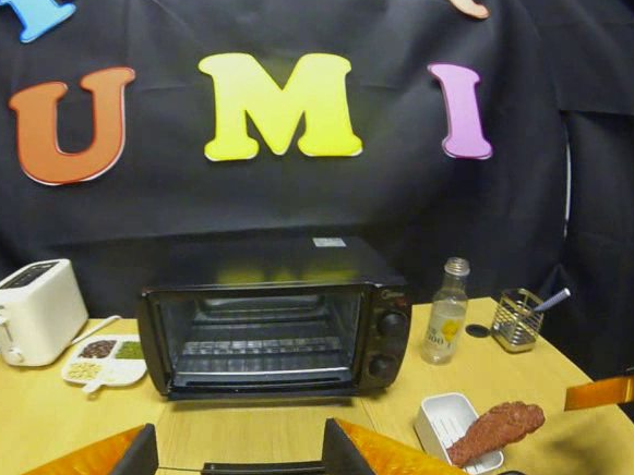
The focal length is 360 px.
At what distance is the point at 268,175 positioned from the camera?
71.4 centimetres

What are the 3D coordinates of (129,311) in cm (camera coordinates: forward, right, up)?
(68.0, -41.7, -18.2)

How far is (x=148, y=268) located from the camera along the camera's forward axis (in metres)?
0.677

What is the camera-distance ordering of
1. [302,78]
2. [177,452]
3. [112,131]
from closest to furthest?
[177,452] < [112,131] < [302,78]

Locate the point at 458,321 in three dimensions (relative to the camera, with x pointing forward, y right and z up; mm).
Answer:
(488, 222, -136)

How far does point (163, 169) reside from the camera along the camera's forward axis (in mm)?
657

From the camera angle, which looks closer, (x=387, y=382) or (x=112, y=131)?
(x=387, y=382)

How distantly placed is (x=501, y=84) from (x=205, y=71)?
0.746 meters

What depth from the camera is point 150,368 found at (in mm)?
376

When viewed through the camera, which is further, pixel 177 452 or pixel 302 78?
pixel 302 78

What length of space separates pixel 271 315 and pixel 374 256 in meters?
0.227

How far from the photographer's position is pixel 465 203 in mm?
822

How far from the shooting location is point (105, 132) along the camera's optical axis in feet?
1.981

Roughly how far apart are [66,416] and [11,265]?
503 mm

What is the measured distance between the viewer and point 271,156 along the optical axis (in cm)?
70.7

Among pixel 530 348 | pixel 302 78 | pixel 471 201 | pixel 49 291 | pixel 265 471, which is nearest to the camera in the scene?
pixel 265 471

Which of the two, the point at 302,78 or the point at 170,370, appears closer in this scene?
the point at 170,370

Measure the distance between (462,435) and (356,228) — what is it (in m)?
0.533

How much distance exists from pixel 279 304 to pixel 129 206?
1.277 ft

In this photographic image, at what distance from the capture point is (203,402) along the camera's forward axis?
1.318ft

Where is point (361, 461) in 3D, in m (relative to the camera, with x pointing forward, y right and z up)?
(0.097, 0.020, -0.086)

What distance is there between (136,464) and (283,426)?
32.8 cm

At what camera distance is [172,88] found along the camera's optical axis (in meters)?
0.629
